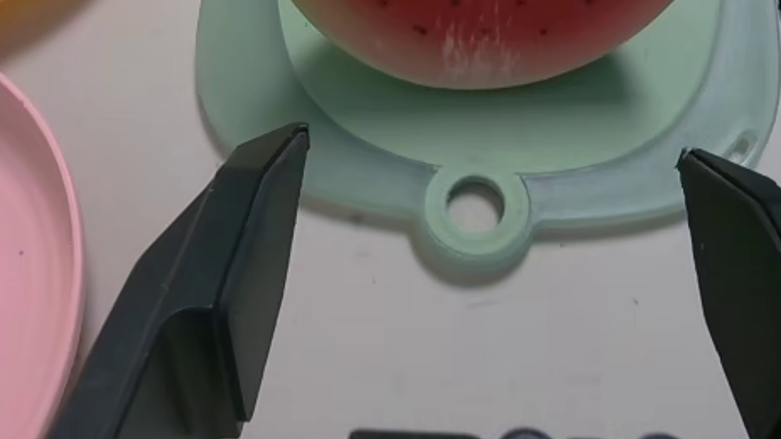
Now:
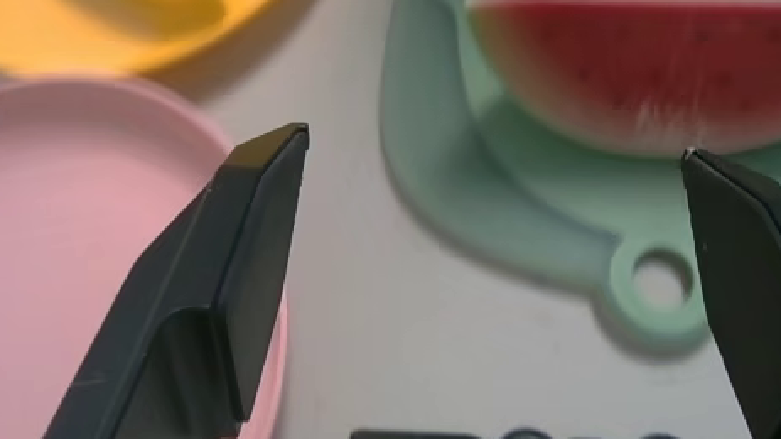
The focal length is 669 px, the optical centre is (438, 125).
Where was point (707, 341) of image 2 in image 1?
[524, 264]
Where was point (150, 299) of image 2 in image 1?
on the gripper
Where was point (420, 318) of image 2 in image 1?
hidden
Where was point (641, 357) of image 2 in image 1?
[460, 284]
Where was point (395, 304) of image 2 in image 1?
hidden
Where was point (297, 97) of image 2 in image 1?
[108, 48]
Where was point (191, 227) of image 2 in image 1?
on the gripper
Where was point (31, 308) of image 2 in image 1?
out of view
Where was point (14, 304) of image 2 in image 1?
out of view
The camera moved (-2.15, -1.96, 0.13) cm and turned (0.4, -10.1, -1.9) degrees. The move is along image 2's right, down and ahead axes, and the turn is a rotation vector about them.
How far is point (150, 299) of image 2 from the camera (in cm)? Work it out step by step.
In image 1: it moves with the camera, so can't triangulate
Estimated depth ≈ 7.8 cm
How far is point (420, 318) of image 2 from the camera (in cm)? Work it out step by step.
In image 1: hidden, so can't triangulate
Estimated depth ≈ 22.9 cm
